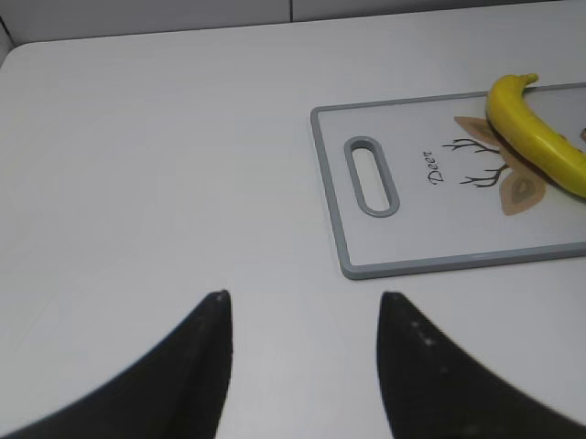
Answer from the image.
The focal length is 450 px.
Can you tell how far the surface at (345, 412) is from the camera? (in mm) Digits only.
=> 316
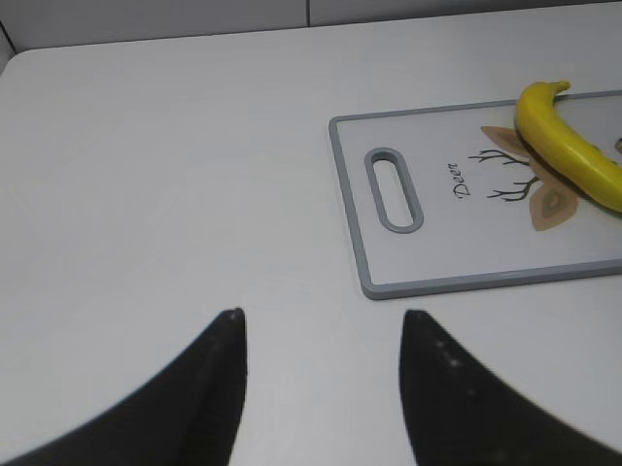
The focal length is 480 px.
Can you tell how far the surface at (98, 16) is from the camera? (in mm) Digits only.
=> 620
